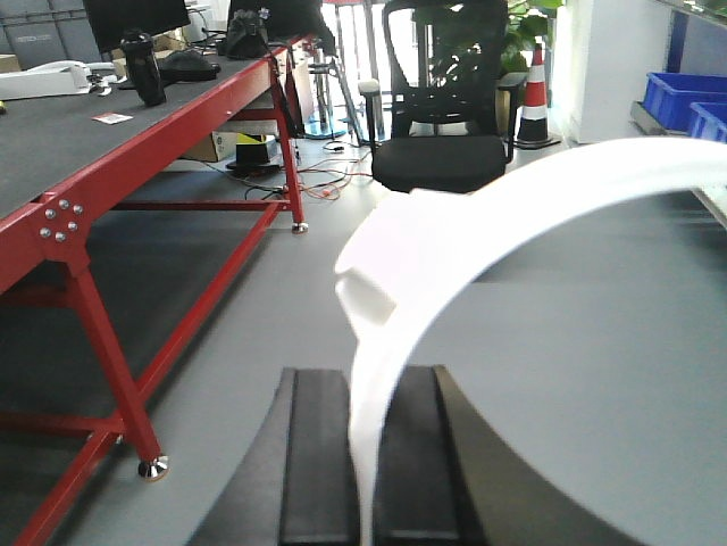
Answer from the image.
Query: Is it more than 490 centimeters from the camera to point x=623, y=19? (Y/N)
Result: N
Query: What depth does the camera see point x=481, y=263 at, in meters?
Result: around 0.083 meters
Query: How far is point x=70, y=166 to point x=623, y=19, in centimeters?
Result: around 237.7 centimeters
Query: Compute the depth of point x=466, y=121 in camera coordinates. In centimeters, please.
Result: around 238.4 centimeters
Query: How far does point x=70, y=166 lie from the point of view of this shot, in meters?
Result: around 1.266 meters
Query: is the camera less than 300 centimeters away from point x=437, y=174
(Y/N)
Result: Y
